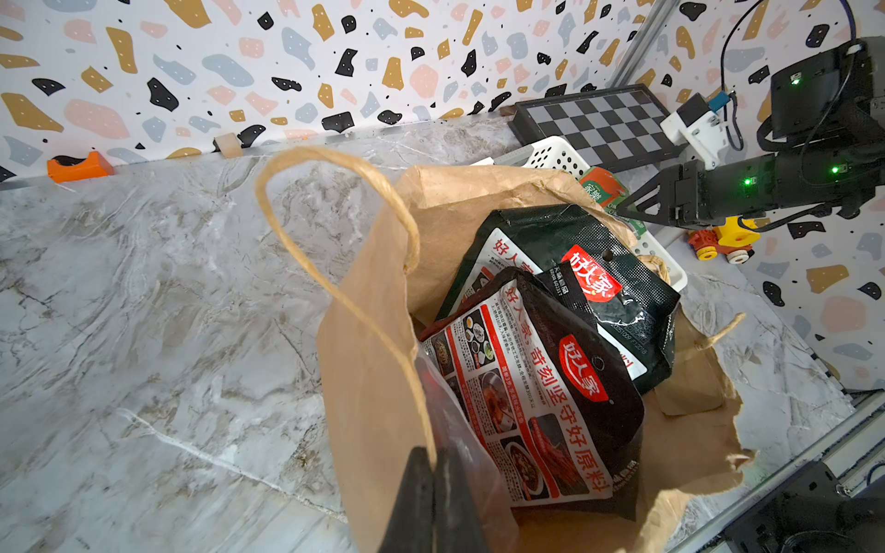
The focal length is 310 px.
Ignoring sideways offset, the bag at column 440, row 202 is ahead of the fingertips along the tool axis by 5.6 in.
Ignoring sideways offset, the black packet at column 548, row 231 is ahead of the fingertips along the tool axis by 6.9 in.
To reach the black packet at column 548, row 231, the hand has to go right.
The horizontal and vertical correction to target the bag at column 440, row 202 is 0.1 in right and 1.7 in up.
